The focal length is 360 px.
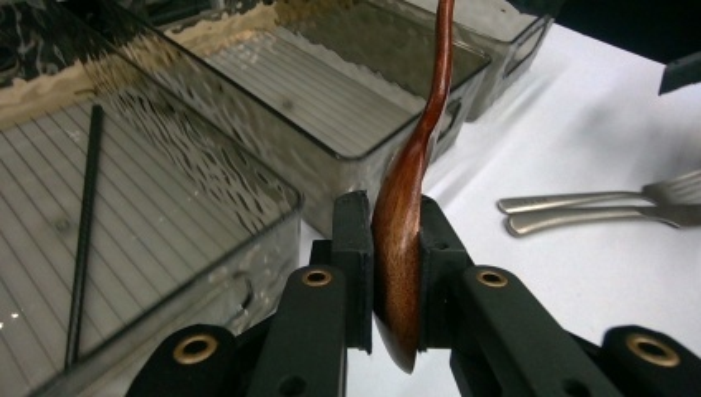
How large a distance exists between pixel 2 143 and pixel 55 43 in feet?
0.264

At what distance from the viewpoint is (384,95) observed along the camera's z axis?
33.2cm

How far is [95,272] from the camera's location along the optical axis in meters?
0.199

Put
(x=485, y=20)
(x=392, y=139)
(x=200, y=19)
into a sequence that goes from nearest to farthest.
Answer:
(x=392, y=139), (x=200, y=19), (x=485, y=20)

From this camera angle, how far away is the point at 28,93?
0.869 feet

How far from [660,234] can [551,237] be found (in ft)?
0.292

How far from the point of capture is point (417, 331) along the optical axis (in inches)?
3.14

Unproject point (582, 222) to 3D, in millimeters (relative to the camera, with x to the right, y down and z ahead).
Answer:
(170, 17, 261)

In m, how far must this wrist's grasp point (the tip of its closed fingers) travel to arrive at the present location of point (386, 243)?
0.029

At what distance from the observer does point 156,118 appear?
0.738 feet

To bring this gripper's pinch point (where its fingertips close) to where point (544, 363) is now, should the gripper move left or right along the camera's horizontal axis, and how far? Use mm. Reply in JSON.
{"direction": "right", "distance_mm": 18}

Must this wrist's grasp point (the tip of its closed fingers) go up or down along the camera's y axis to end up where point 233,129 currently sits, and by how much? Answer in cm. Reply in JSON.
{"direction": "up", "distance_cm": 5.2}

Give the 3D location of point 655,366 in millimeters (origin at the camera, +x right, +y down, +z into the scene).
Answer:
(44, 24, 52)

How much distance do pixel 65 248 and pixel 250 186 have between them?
12.1 centimetres

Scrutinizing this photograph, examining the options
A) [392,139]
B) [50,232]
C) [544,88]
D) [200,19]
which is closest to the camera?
[392,139]

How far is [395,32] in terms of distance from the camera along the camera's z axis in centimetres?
28.8

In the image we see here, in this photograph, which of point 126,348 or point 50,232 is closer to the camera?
point 126,348

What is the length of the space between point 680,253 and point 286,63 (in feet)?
1.174

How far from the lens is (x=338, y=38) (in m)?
0.335

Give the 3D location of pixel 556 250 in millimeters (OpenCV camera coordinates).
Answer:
(141, 35, 244)

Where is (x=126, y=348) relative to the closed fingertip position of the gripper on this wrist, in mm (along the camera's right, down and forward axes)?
(-82, 40, 1)

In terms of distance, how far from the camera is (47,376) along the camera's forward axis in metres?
0.166

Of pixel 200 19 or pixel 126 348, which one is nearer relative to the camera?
pixel 126 348

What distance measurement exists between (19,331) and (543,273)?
295 millimetres

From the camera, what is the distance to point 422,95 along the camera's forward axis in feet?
0.999

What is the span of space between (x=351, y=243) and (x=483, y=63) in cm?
21.7
